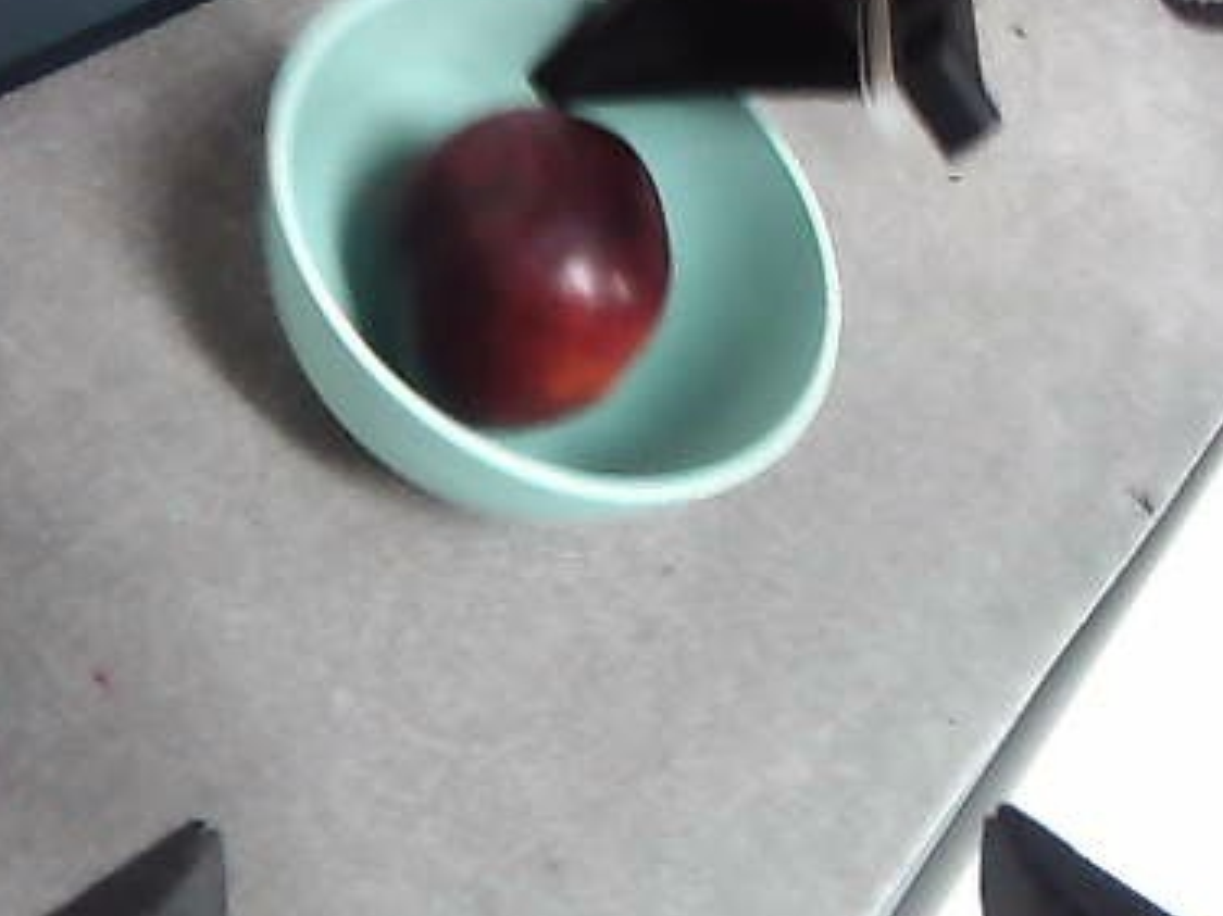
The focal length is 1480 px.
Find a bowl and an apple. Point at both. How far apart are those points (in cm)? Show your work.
Bowl: at (428, 44), depth ≈ 31.0 cm
Apple: at (536, 246), depth ≈ 28.0 cm
Difference in the image plane ≈ 5.3 cm
Depth difference = 31.0 - 28.0 = 3.0 cm
Straight-line distance = sqrt(difference in the image plane^2 + depth difference^2) = sqrt(5.3^2 + 3.0^2) = 6.1 cm
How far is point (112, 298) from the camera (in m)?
0.305
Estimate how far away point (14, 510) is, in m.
0.281
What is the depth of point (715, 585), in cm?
34.2
